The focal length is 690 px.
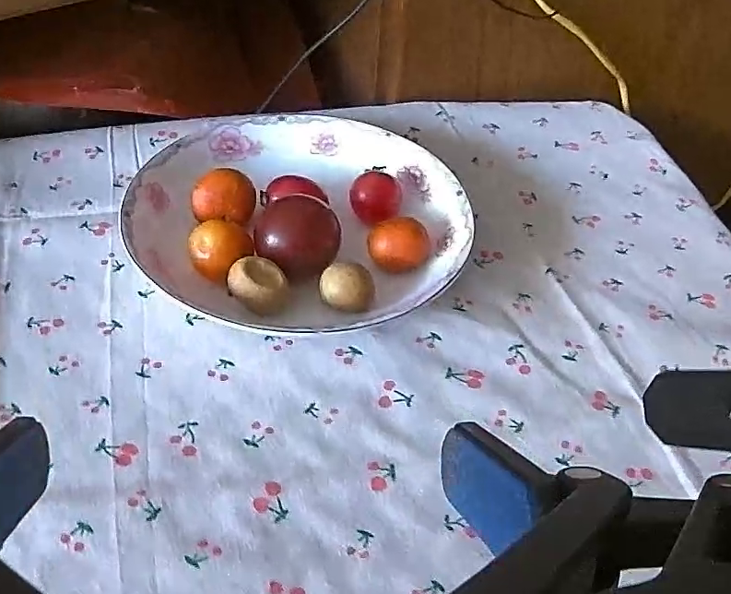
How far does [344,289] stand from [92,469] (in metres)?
0.137

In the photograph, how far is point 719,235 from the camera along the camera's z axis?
397 millimetres

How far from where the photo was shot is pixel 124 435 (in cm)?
27.1

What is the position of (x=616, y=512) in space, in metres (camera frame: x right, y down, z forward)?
(0.036, 0.030, 0.089)

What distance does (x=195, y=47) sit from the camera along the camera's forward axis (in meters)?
0.467

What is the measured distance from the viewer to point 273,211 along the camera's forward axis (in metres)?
0.326

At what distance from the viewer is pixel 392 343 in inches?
12.84

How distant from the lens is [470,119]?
1.504 ft

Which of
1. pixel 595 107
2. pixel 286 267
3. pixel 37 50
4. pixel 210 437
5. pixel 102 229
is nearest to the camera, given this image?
pixel 210 437

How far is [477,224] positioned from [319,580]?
231 mm

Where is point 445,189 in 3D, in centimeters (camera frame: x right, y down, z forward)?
(4.4, -5.8, 37.1)

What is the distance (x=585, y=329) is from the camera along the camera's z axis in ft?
1.111

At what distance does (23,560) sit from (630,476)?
0.816ft

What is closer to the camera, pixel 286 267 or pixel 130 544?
pixel 130 544

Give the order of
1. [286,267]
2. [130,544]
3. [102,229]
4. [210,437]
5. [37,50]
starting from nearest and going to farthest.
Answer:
[130,544], [210,437], [286,267], [102,229], [37,50]

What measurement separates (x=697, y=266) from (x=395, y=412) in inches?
8.41

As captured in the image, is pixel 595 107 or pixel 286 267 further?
pixel 595 107

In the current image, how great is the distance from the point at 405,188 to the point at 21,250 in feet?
0.723

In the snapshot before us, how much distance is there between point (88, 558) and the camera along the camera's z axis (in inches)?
8.92

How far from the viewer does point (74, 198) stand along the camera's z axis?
38.4cm

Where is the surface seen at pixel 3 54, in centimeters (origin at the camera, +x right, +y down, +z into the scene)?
(-24.6, -16.9, 40.5)

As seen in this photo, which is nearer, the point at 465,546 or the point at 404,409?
the point at 465,546

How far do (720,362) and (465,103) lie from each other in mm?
254
